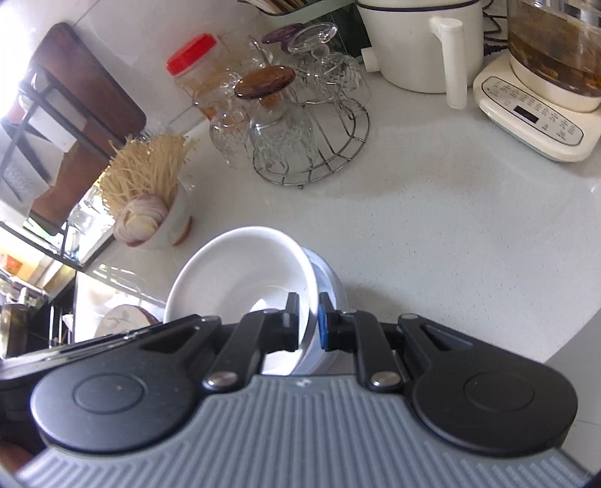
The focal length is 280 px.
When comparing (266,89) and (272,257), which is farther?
(266,89)

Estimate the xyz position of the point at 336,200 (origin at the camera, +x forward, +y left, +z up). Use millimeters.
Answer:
(303, -34, 35)

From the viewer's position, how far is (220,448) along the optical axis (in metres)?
0.036

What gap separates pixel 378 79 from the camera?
0.374m

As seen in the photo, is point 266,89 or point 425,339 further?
point 266,89

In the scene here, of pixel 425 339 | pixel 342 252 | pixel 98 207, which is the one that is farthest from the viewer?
pixel 98 207

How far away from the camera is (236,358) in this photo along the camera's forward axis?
6.5cm

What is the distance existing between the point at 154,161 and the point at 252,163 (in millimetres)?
141

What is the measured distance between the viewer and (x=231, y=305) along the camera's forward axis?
7.53 inches

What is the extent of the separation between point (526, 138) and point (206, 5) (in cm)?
51.1

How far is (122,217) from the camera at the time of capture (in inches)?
11.63

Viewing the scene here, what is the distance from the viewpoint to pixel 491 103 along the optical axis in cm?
23.8

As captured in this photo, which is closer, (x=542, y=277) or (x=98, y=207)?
(x=542, y=277)

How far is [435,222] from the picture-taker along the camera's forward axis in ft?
0.808

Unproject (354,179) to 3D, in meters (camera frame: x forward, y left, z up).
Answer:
(0.307, -0.055, 0.059)

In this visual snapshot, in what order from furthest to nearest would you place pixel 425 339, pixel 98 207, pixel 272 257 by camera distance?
pixel 98 207 → pixel 272 257 → pixel 425 339

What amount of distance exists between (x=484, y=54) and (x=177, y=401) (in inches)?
19.33

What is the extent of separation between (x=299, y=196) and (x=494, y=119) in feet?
0.824

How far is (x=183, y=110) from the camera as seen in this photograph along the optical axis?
0.488 meters

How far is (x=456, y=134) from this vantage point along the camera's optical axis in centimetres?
27.9

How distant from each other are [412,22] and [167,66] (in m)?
0.367

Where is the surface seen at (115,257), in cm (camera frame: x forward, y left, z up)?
(44.4, 36.6, -4.9)

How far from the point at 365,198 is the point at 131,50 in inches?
18.84
